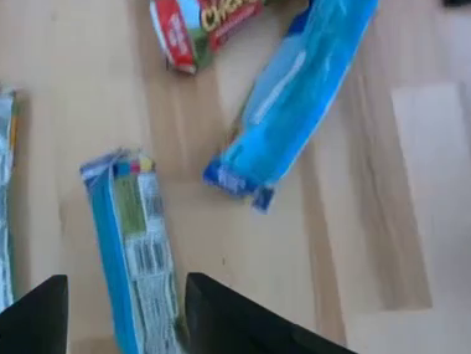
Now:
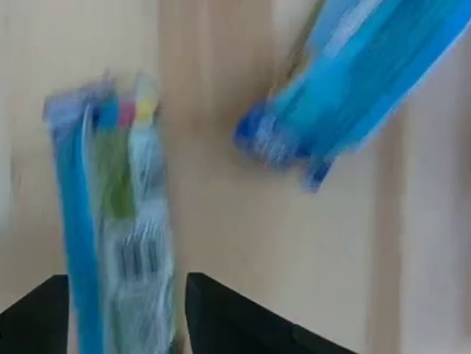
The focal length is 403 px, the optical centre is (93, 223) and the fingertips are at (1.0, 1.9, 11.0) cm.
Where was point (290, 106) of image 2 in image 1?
[234, 157]
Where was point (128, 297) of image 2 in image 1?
[145, 282]
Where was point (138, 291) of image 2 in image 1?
[151, 278]
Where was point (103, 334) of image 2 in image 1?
[130, 304]
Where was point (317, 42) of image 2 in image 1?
[246, 119]
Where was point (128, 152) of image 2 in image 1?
[137, 188]
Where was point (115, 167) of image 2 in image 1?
[130, 198]
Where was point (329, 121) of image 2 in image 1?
[260, 166]
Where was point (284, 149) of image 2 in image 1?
[236, 185]
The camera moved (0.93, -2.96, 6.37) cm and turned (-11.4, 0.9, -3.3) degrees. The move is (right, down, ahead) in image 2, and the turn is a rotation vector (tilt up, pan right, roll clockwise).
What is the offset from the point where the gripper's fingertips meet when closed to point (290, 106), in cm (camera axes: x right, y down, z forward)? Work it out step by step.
Same point in image 1: (234, 157)
Lens distortion: small
Without the rotation = (234, 157) rotated by (11.4, -0.9, 3.3) degrees = (240, 80)
Parallax in x = 240 − 290 = -50 px
Pixels from centre = 240 − 93 = 147 px
Depth = (focal length × move right − pixels from centre × move ahead) / parallax = (403 × 0.93 − 147 × 6.37) / (-50) = (374.79 − 936.39) / (-50) = -561.6 / (-50) = 11.2 cm
Right of the camera = (x − centre x) × depth / focal length = (290 − 93) × 11.2 / 403 = 5.5 cm
Down from the camera = (y − centre y) × depth / focal length = (106 − 223) × 11.2 / 403 = -3.3 cm
Offset = (right, down, depth) − fingertips = (5.5, -3.3, 11.2) − (1.0, 1.9, 11.0) = (4.5, -5.2, 0.2) cm
Would closing now pinch that exact spot? no
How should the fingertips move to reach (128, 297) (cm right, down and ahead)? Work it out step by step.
Same point in image 1: (145, 282)
Lens distortion: small
Without the rotation = (145, 282) rotated by (11.4, -0.9, 3.3) degrees = (137, 204)
Parallax in y = 204 − 297 = -93 px
Pixels from centre = 204 − 223 = -19 px
Depth = (focal length × move down − pixels from centre × move ahead) / parallax = (403 × (-2.96) − (-19) × 6.37) / (-93) = (-1192.88 − (-121.03)) / (-93) = -1071.85 / (-93) = 11.5 cm
Right of the camera = (x − centre x) × depth / focal length = (128 − 93) × 11.5 / 403 = 1.0 cm
Down from the camera = (y − centre y) × depth / focal length = (297 − 223) × 11.5 / 403 = 2.1 cm
Offset = (right, down, depth) − fingertips = (1.0, 2.1, 11.5) − (1.0, 1.9, 11.0) = (0.0, 0.2, 0.5) cm
Would closing now pinch that exact spot? yes
